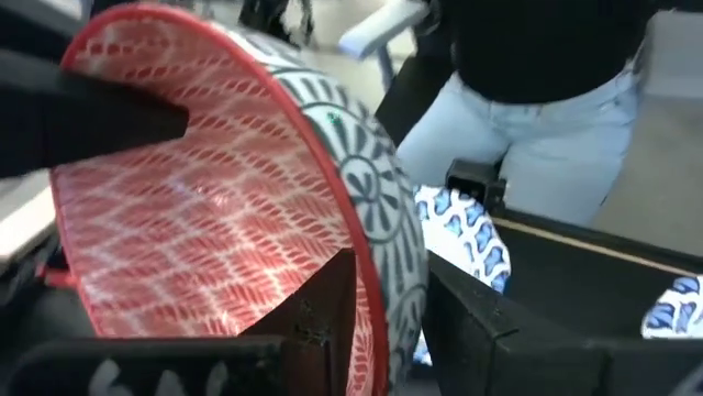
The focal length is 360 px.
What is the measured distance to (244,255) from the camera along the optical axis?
0.475 feet

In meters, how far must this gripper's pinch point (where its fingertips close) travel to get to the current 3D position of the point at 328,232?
0.027

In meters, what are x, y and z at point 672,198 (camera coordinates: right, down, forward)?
(1.102, -0.010, 1.218)

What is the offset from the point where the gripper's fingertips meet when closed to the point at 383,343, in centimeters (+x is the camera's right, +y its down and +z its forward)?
(-0.4, 1.0, -3.8)

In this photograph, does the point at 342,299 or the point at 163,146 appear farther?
the point at 163,146

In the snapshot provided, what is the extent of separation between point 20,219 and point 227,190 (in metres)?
0.556

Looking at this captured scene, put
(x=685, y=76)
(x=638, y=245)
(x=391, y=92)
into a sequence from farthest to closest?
(x=391, y=92) → (x=685, y=76) → (x=638, y=245)

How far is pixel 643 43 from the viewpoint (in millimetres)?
634

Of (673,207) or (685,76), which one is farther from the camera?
(673,207)

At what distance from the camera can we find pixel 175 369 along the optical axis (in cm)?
3.6

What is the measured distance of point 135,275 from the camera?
5.86 inches

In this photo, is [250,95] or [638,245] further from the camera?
[638,245]

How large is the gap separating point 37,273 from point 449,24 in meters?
0.975

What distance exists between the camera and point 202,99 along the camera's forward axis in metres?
0.116

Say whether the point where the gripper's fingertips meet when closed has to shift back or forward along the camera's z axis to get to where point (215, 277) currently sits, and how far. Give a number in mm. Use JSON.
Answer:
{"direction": "forward", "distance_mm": 39}

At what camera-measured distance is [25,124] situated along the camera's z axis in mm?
86

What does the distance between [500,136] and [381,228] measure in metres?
0.764

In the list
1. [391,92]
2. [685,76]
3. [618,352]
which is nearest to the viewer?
[618,352]

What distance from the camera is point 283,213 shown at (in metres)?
0.134

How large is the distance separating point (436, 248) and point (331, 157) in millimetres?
326

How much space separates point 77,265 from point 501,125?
739mm

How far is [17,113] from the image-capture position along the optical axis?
83 millimetres

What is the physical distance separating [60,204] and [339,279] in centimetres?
12.5

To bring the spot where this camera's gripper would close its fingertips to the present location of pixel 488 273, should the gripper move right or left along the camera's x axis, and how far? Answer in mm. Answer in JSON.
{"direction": "right", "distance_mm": 109}

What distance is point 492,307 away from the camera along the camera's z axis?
0.068 m

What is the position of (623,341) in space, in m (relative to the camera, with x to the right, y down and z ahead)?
(0.027, 0.014, 0.035)

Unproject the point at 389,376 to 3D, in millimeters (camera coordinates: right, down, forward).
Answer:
(7, 36, 74)
